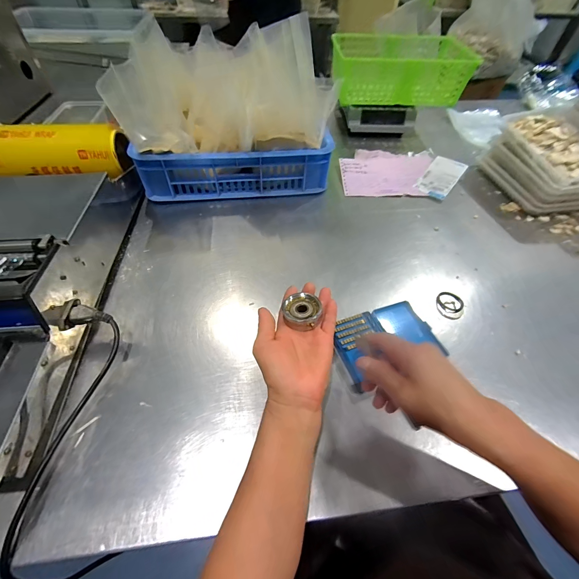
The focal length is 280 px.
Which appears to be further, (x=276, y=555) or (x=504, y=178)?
(x=504, y=178)

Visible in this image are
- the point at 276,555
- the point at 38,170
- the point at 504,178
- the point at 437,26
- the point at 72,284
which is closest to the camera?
the point at 276,555

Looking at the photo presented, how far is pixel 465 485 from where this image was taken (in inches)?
12.70

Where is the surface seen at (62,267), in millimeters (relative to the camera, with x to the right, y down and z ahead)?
(-301, -29, 377)

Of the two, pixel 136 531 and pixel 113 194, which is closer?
pixel 136 531

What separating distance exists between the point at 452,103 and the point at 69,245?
93.4 cm

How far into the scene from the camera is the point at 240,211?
604mm

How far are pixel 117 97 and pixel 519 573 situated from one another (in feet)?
2.85

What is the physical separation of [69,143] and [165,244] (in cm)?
24.1

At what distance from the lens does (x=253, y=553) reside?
0.805ft

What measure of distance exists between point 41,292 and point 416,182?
73.4 centimetres

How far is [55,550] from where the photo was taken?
0.28 m

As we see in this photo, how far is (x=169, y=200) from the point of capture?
2.019 ft

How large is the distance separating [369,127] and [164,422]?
846 mm

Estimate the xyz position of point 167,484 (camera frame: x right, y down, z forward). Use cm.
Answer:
(-13.6, 21.7, 31.7)

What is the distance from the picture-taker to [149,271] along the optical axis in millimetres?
497

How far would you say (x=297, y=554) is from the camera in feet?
0.87

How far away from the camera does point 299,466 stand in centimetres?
28.0

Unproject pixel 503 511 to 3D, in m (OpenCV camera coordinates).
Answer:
(0.271, 0.281, 0.360)

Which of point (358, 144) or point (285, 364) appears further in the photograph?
point (358, 144)

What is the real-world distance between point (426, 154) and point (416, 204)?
0.657 ft

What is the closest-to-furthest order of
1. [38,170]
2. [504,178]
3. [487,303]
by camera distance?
[487,303]
[38,170]
[504,178]

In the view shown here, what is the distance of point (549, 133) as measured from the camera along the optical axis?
628 millimetres
